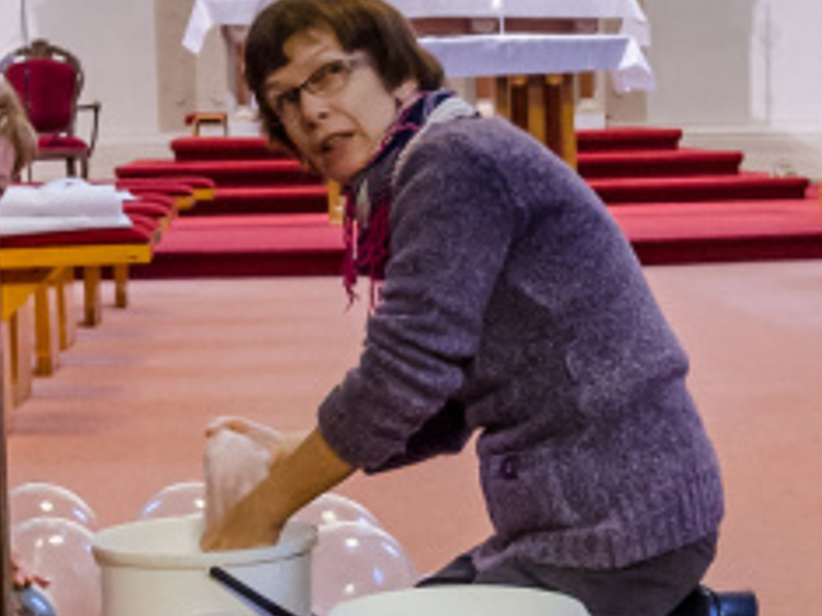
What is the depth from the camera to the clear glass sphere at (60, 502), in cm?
309.8
